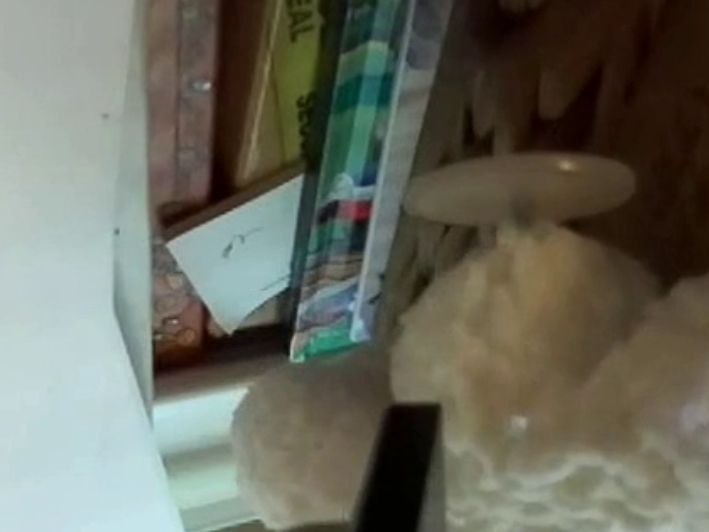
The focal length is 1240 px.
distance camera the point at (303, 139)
0.342 metres.
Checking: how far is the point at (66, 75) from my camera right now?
0.199 metres.
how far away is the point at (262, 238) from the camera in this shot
0.370 metres.
